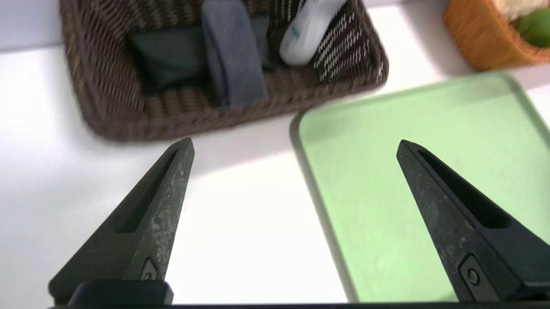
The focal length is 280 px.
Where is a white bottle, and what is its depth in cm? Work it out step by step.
Location: (304, 33)
Opposite edges: (295, 18), (323, 36)
Size in pixels = sqrt((323 - 295)^2 + (36 - 18)^2) = 33 px
Real size ≈ 4.2 cm
Distance from the camera = focal length * real size / size in pixels = 280 * 4.2 / 33 = 35.6 cm
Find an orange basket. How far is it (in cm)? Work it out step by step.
Location: (493, 47)
Opposite edges: (471, 65), (507, 22)
Size in pixels = sqrt((507 - 471)^2 + (65 - 22)^2) = 56 px
Real size ≈ 8.4 cm
Distance from the camera = focal length * real size / size in pixels = 280 * 8.4 / 56 = 42.0 cm
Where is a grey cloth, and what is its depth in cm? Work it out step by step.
Location: (230, 42)
Opposite edges: (207, 56), (255, 46)
Size in pixels = sqrt((255 - 207)^2 + (56 - 46)^2) = 49 px
Real size ≈ 5.4 cm
Distance from the camera = focal length * real size / size in pixels = 280 * 5.4 / 49 = 30.9 cm
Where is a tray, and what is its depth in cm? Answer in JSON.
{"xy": [469, 116], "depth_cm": 40.7}
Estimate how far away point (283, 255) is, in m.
0.306
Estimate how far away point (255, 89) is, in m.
0.315
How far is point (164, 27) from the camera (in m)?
0.344
